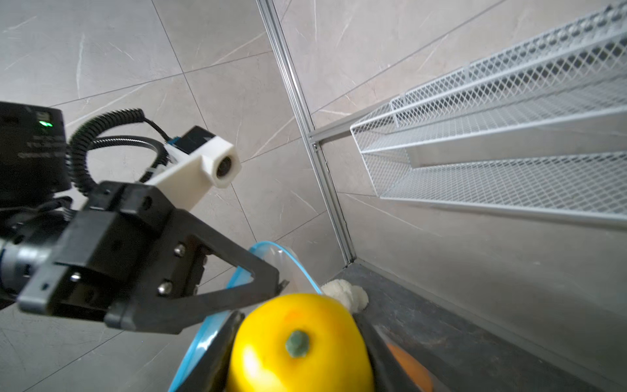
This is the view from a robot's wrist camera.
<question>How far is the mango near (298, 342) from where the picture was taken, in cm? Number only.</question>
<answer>6.5</answer>
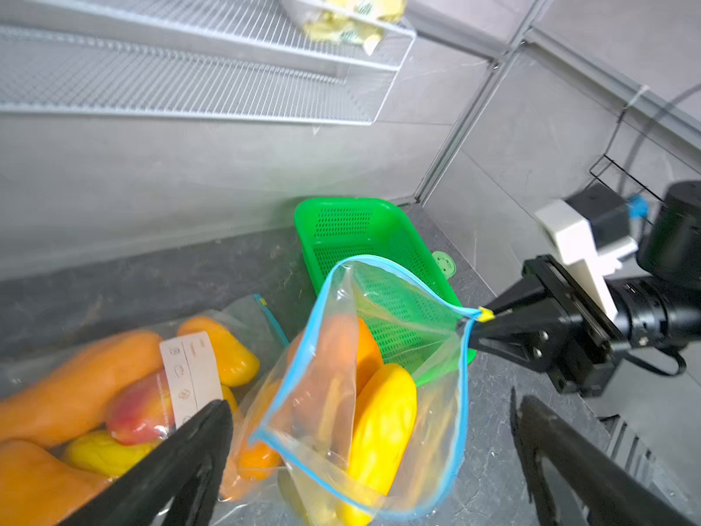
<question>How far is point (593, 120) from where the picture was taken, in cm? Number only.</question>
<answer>57.2</answer>
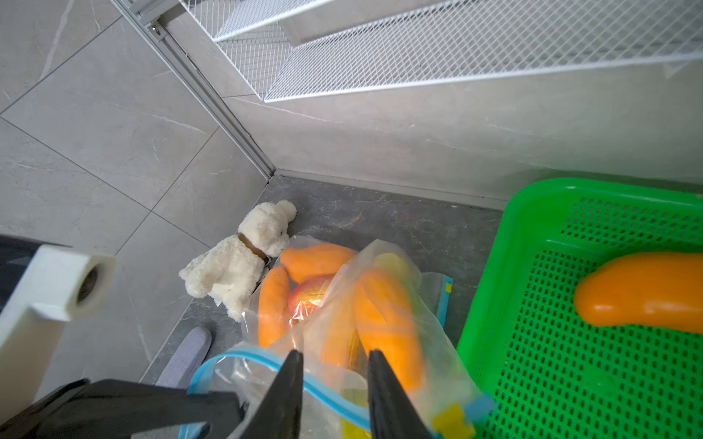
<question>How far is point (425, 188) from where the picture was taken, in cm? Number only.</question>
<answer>50.7</answer>
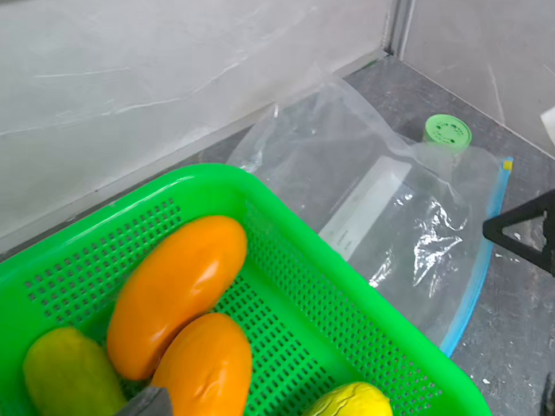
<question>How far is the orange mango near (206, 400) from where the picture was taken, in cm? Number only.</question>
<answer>30.9</answer>
